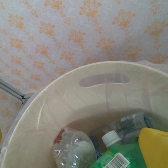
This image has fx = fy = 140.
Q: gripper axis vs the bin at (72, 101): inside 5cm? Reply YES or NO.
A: NO
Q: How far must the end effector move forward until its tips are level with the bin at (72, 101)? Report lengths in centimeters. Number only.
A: 16.4
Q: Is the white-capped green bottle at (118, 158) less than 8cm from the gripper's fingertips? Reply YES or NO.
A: NO
